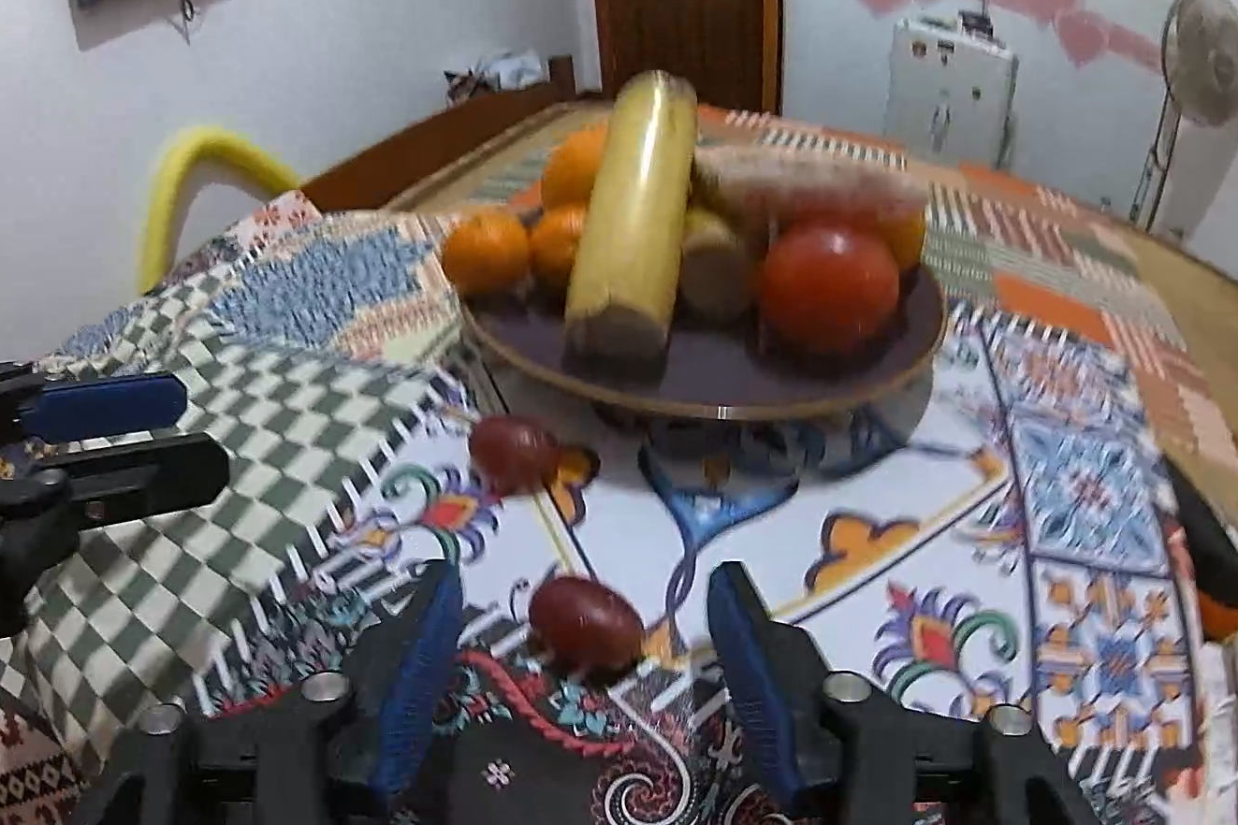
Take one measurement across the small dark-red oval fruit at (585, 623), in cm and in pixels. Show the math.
Actual size ≈ 2.0 cm
Edge pixels: (582, 667), (589, 579)
Size in pixels = √((589 - 582)² + (667 - 579)²) = 88 px
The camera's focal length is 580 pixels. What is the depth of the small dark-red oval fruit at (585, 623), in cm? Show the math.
Distance = focal length × actual size / size in pixels = 580 × 2.0 / 88 = 13.2 cm
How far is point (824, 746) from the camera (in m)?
0.065
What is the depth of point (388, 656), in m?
0.085
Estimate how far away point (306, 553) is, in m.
0.162
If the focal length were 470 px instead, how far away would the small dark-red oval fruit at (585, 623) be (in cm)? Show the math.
Distance = focal length × actual size / size in pixels = 470 × 2.0 / 88 = 10.7 cm
